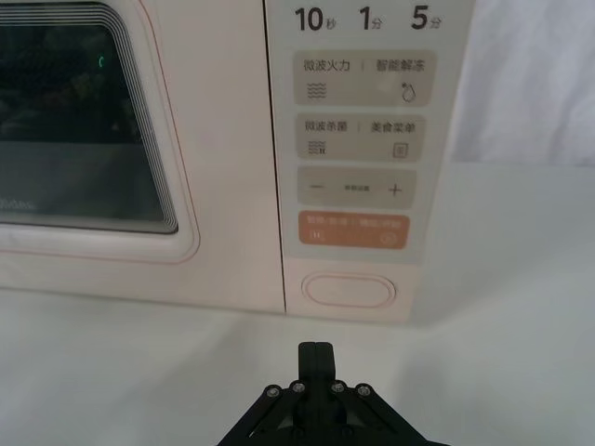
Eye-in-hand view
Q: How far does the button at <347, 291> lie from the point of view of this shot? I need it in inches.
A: 8.9
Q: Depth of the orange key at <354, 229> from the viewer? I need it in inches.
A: 7.8
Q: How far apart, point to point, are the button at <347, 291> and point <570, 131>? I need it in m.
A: 0.456
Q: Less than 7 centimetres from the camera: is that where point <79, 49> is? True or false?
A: false
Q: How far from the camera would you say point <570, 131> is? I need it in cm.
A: 48.5
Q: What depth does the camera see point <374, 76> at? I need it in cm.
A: 15.1
